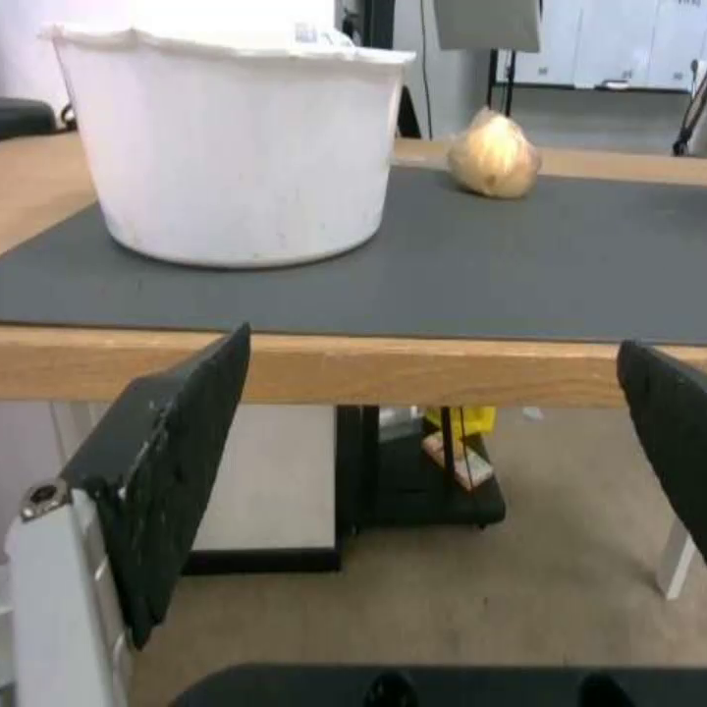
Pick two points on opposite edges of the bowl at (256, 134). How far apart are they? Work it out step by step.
True size ~ 19.1 cm
Edge pixels: (80, 134), (395, 134)
Apparent size = 395 - 80 = 315 px
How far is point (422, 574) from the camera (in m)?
1.149
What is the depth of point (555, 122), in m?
3.065
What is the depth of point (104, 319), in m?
0.247
